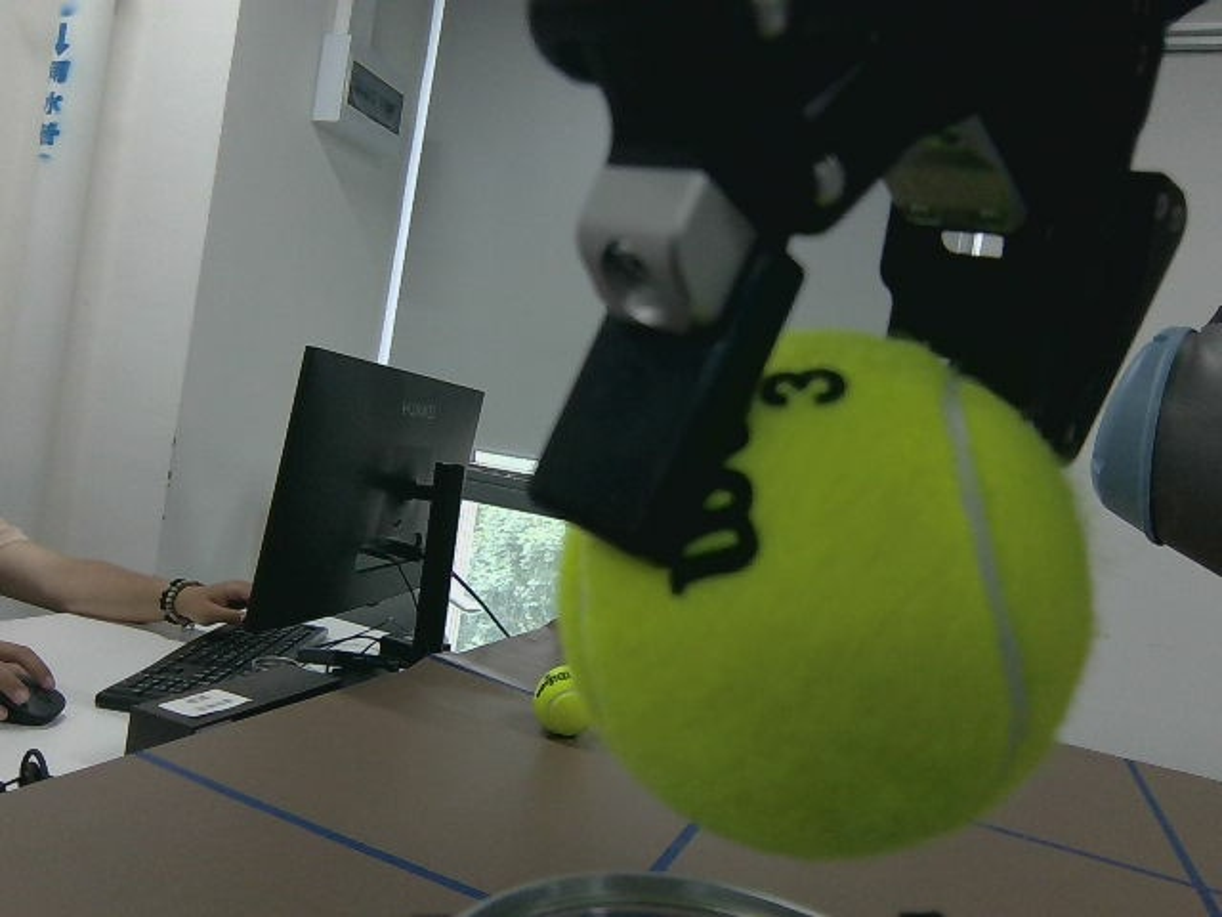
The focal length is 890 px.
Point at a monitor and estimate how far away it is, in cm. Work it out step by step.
Position in the image: (379, 440)
Endpoints: (346, 616), (387, 367)
Size in the image = √((387 - 346)² + (616 - 367)²) = 252 px
Physical size ≈ 31.9 cm
Distance = focal length · physical size / size in the image = 890 · 31.9 / 252 = 112.7 cm
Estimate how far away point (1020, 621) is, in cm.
9.5
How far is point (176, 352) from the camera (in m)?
2.046
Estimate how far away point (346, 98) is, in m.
2.396
